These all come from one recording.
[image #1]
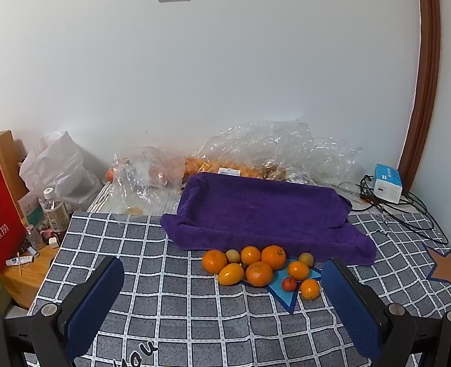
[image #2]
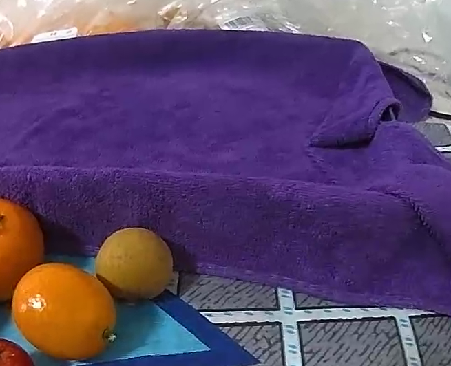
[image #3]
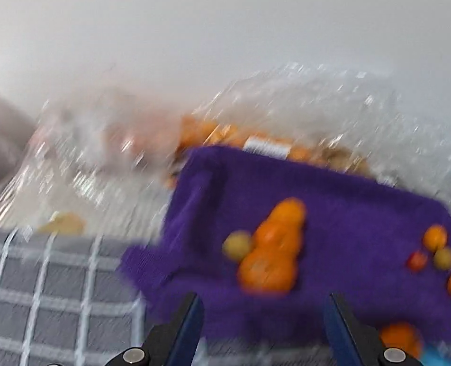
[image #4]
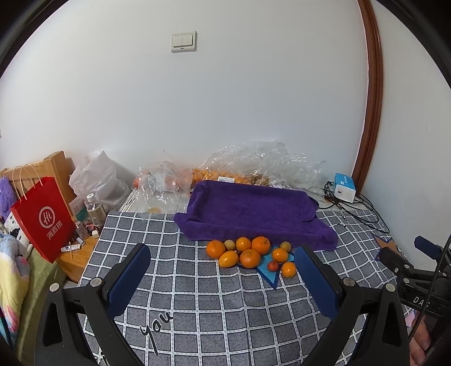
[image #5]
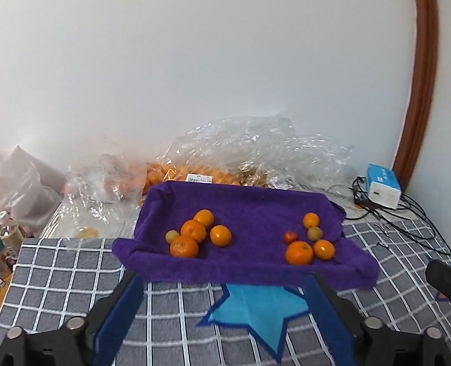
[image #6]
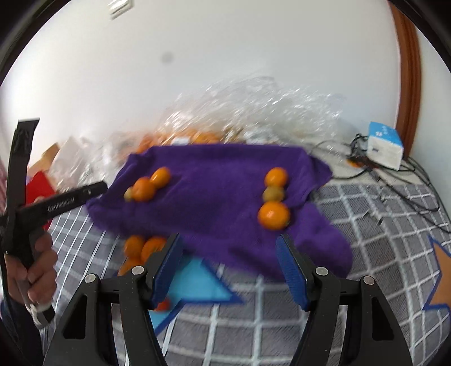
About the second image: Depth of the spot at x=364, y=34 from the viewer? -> 37.7 cm
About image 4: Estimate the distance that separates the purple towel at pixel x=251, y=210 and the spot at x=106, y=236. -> 39.9 cm
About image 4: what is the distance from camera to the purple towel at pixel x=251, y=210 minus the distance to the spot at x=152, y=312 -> 26.1 cm
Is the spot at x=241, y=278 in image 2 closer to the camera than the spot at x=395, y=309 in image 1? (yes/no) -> no
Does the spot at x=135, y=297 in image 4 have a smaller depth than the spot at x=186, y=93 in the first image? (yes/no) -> yes
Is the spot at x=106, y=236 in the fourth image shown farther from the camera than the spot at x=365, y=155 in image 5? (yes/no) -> no
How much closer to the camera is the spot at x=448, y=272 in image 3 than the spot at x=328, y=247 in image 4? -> 10.7 cm
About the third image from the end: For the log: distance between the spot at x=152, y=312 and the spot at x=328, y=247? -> 41.2 cm
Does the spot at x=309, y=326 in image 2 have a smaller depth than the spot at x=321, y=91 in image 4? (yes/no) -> yes
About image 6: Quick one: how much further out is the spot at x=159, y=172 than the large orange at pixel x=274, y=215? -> 10.1 cm
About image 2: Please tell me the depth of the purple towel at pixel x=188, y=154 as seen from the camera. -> 22.3 cm
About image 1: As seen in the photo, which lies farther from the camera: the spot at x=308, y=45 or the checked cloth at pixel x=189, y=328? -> the spot at x=308, y=45
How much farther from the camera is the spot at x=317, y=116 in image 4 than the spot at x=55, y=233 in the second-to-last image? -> 20.0 cm
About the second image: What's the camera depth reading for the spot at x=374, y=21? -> 37.5 cm
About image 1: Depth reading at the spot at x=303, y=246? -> 38.5 cm
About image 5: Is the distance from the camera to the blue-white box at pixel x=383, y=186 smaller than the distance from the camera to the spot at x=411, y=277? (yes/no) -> no
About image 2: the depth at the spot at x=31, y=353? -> 13.1 cm
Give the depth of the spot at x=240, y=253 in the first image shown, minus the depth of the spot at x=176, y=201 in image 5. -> -6.0 cm
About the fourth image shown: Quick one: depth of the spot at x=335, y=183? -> 60.1 cm
